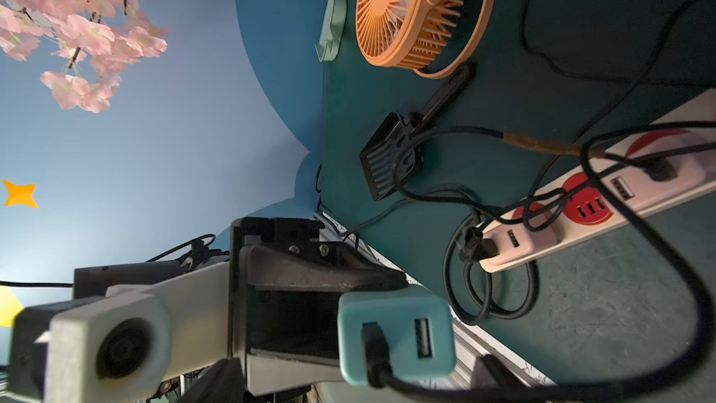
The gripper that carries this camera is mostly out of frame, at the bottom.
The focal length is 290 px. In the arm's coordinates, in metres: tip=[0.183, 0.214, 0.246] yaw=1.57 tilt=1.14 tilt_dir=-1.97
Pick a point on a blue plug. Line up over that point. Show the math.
Blue plug: at (410, 312)
Where the gripper would land: (364, 381)
Gap right in the image ≈ 0.005 m
Gap up in the image ≈ 0.020 m
Image right, in the arm's axes = (cos(yaw), sin(yaw)) = (cos(1.57), sin(1.57)) = (0.001, 1.000)
Image up, in the arm's axes = (-sin(yaw), cos(yaw)) = (-1.000, 0.001)
Move = gap right * image right + gap up * image up = 0.005 * (0.001, 1.000) + 0.020 * (-1.000, 0.001) = (-0.020, 0.005) m
Goal = tip + move = (0.183, 0.214) + (-0.020, 0.005) = (0.163, 0.219) m
Distance to move = sqrt((-0.020)^2 + 0.005^2) = 0.021 m
Lined up already (within 0.02 m)? 0.021 >= 0.02, so no
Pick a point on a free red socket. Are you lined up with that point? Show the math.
Free red socket: at (587, 211)
Where the gripper would land: (364, 381)
Gap right in the image ≈ -0.034 m (measured parallel to the ground, though from here the point appears right of the landing spot)
Gap up in the image ≈ 0.041 m
Image right, in the arm's axes = (cos(yaw), sin(yaw)) = (cos(1.57), sin(1.57)) = (0.001, 1.000)
Image up, in the arm's axes = (-sin(yaw), cos(yaw)) = (-1.000, 0.001)
Move = gap right * image right + gap up * image up = -0.034 * (0.001, 1.000) + 0.041 * (-1.000, 0.001) = (-0.041, -0.034) m
Goal = tip + move = (0.183, 0.214) + (-0.041, -0.034) = (0.142, 0.180) m
Distance to move = sqrt((-0.041)^2 + (-0.034)^2) = 0.053 m
Lined up (within 0.02 m)? 0.053 >= 0.02, so no
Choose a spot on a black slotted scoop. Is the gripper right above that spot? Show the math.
Black slotted scoop: at (396, 130)
Where the gripper would land: (364, 381)
Gap right in the image ≈ -0.293 m (measured parallel to the ground, though from here the point appears right of the landing spot)
Gap up in the image ≈ 0.133 m
Image right, in the arm's axes = (cos(yaw), sin(yaw)) = (cos(1.57), sin(1.57)) = (0.001, 1.000)
Image up, in the arm's axes = (-sin(yaw), cos(yaw)) = (-1.000, 0.001)
Move = gap right * image right + gap up * image up = -0.293 * (0.001, 1.000) + 0.133 * (-1.000, 0.001) = (-0.133, -0.293) m
Goal = tip + move = (0.183, 0.214) + (-0.133, -0.293) = (0.050, -0.079) m
Distance to move = sqrt((-0.133)^2 + (-0.293)^2) = 0.322 m
Lined up (within 0.02 m)? 0.322 >= 0.02, so no
